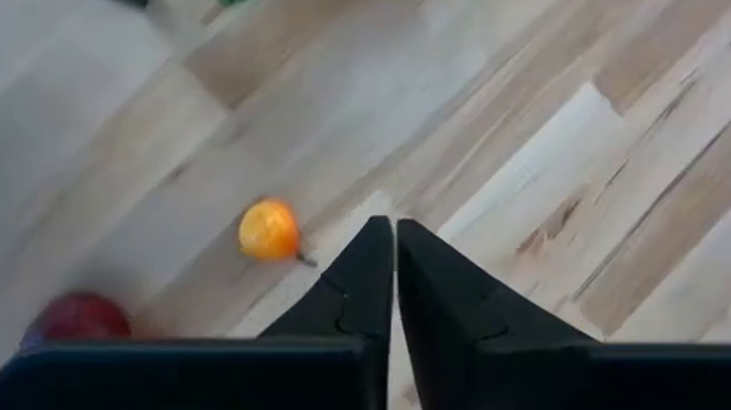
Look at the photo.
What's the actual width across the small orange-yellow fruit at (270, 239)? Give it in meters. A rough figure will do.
0.03 meters
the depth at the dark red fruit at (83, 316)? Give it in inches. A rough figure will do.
9 inches
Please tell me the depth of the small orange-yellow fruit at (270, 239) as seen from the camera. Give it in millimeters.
250 millimeters
